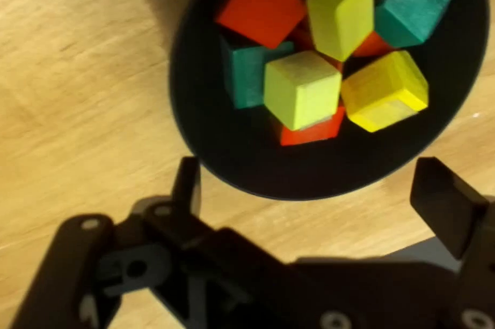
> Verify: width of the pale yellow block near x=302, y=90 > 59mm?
no
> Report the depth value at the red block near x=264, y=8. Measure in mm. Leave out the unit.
196
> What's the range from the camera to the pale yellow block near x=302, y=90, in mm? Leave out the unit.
211
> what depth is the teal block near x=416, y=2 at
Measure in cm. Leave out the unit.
20.3
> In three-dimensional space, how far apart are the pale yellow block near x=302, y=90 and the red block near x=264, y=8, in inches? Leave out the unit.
1.9
